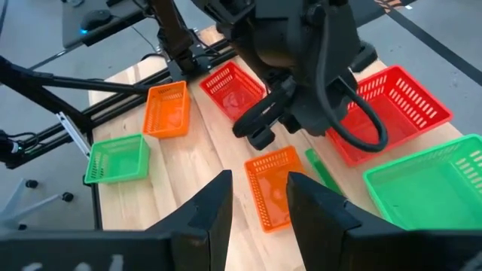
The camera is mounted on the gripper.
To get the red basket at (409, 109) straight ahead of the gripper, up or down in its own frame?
down

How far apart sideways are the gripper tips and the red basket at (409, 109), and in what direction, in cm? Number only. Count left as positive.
-27.1

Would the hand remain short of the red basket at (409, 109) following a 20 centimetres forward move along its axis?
yes

